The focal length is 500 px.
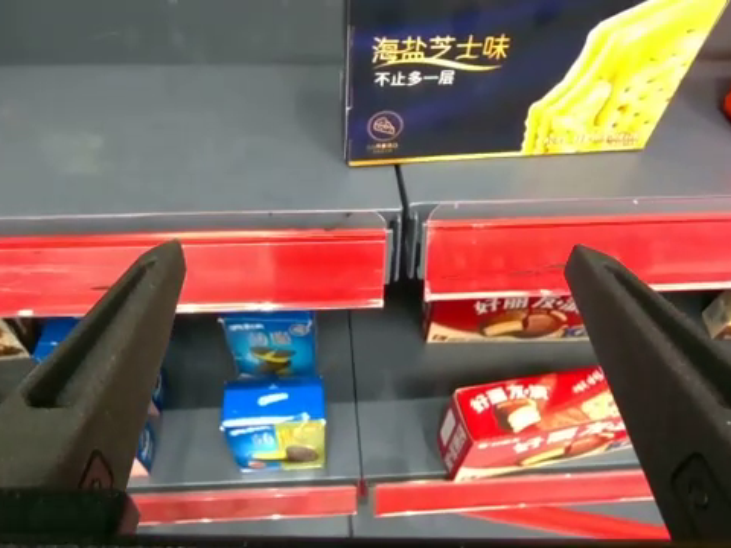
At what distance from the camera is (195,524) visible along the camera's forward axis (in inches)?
22.54

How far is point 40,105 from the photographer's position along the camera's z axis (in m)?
0.280

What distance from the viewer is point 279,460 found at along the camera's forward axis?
0.526 metres

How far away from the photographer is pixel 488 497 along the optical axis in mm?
580

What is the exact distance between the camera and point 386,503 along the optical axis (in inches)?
22.60

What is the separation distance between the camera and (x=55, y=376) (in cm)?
7.8

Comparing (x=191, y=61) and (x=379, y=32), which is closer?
(x=379, y=32)

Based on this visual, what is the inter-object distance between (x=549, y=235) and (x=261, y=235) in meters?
0.135

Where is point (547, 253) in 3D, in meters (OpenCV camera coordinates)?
(0.088, -0.010, 0.244)

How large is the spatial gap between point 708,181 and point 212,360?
54.0 cm

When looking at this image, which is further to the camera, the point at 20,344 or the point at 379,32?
the point at 20,344

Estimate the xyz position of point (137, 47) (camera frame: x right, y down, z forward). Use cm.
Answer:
(-15.3, -15.2, 32.5)

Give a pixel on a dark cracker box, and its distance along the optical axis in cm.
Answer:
(513, 76), 22.4 cm

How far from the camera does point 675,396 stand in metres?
0.084

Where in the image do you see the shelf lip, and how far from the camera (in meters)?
(41, 277), 0.227 meters

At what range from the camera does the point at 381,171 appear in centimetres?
25.2

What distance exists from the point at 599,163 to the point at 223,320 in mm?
400

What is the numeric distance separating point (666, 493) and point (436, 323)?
56.4 cm

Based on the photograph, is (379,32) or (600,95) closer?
(379,32)
